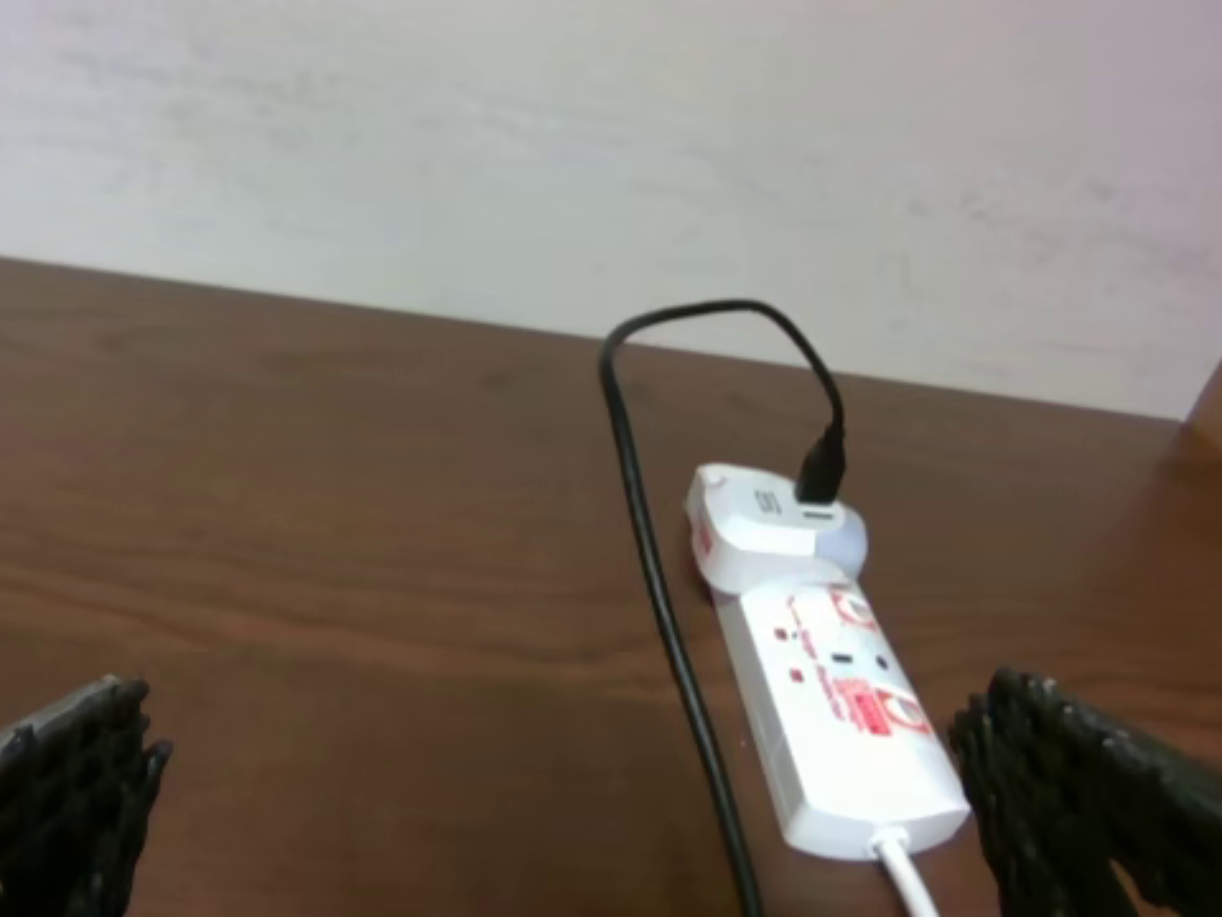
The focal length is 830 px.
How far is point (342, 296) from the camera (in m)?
0.61
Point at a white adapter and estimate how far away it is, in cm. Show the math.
Pixel: (765, 538)
Opposite edges: (694, 533), (853, 512)
Span in the image = sqrt((853 - 694)^2 + (533 - 512)^2) = 160 px
Real span ≈ 6.8 cm
Depth = focal length * real span / span in the image = 830 * 6.8 / 160 = 35.3 cm
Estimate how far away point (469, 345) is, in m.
0.57
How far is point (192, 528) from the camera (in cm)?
36.9
